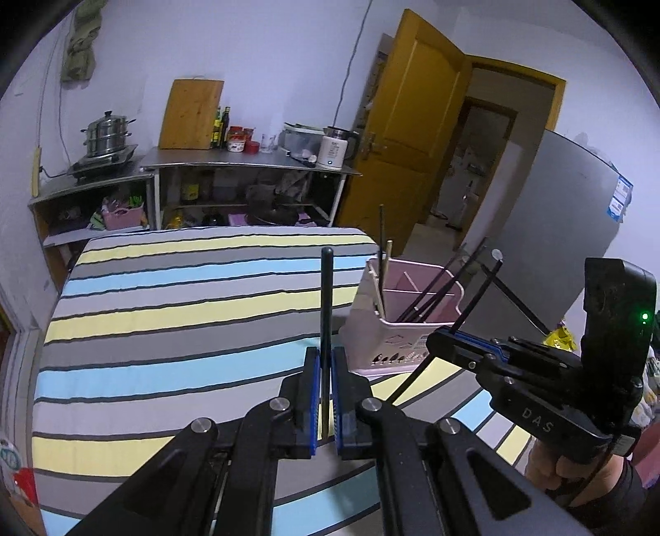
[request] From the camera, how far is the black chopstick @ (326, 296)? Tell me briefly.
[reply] Depth: 9.8 centimetres.
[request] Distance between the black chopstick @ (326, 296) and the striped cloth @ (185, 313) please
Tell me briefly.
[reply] Just about 33.5 centimetres.
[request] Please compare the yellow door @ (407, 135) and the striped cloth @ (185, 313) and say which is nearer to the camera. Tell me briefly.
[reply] Closer: the striped cloth
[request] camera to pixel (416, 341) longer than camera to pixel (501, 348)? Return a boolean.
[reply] true
